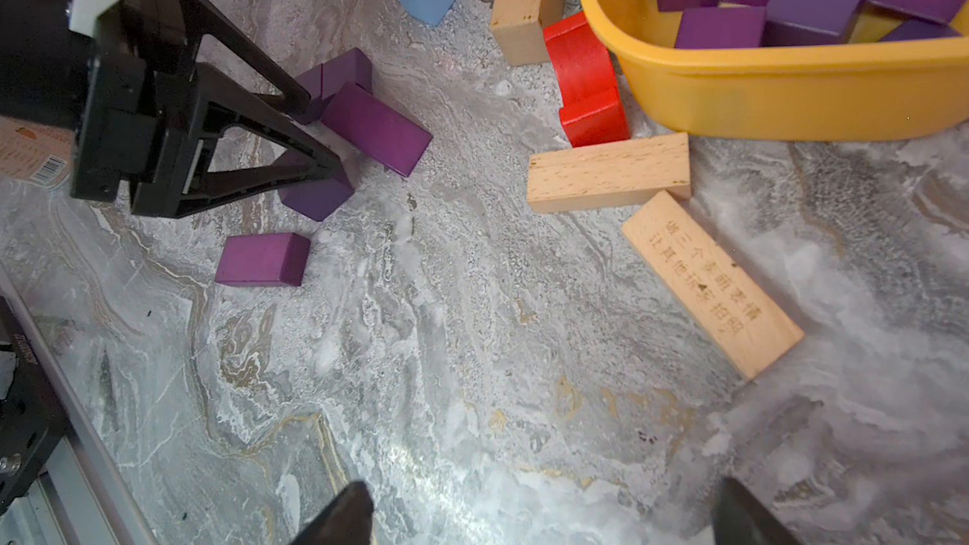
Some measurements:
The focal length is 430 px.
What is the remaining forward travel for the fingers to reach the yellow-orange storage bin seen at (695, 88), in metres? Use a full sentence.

In the pointing direction, the distance still to close between the jaws and the yellow-orange storage bin seen at (695, 88) is 0.103 m.

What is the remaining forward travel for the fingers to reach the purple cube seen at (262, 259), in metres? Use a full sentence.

In the pointing direction, the distance still to close between the jaws and the purple cube seen at (262, 259) is 0.170 m.

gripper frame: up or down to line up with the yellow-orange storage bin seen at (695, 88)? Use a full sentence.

In the tool frame, pointing straight at the yellow-orange storage bin seen at (695, 88) requires the gripper to move up.

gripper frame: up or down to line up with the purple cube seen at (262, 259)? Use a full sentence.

For pointing at the purple cube seen at (262, 259), the required vertical shift in gripper coordinates is down.

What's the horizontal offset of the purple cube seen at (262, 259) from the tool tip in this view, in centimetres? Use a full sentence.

For the fingers to line up with the purple cube seen at (262, 259), the hand should shift 16.7 cm left.

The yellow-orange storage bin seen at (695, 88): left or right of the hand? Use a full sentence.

Relative to my fingers, the yellow-orange storage bin seen at (695, 88) is on my right.

